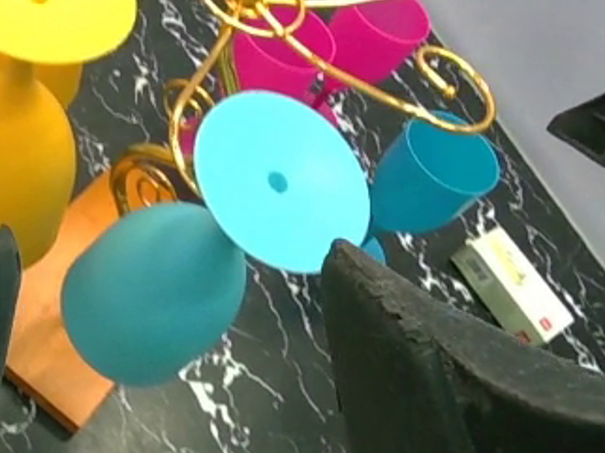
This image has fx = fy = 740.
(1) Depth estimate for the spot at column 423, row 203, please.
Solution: Looks like 60.9 centimetres.
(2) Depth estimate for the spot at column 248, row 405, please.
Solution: Looks like 59.6 centimetres.
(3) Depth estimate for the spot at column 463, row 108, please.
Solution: Looks like 94.0 centimetres.
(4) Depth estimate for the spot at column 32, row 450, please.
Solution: Looks like 49.7 centimetres.
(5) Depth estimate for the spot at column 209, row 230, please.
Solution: Looks like 31.7 centimetres.
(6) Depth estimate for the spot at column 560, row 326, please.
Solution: Looks like 76.1 centimetres.
